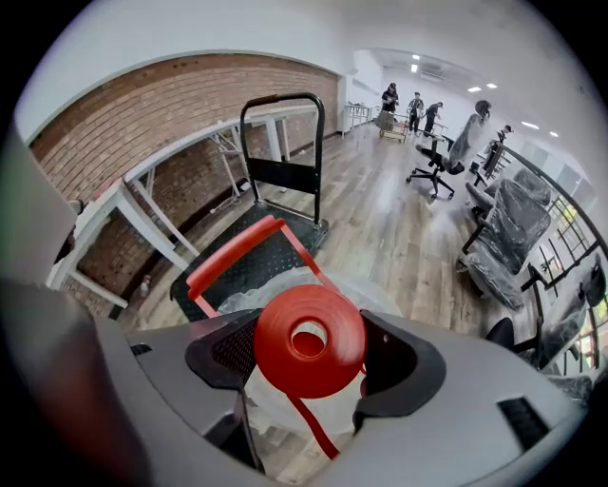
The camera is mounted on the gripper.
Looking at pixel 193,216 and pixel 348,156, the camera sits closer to pixel 193,216.
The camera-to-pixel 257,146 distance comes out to fifty-eight inches.
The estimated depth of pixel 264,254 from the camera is twenty-nine inches.
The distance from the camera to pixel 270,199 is fifty-four inches.
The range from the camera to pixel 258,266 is twenty-eight inches.
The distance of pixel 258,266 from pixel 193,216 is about forty-two inches.
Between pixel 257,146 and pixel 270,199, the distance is thirty-one inches.
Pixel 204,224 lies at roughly forty-seven inches from the camera.
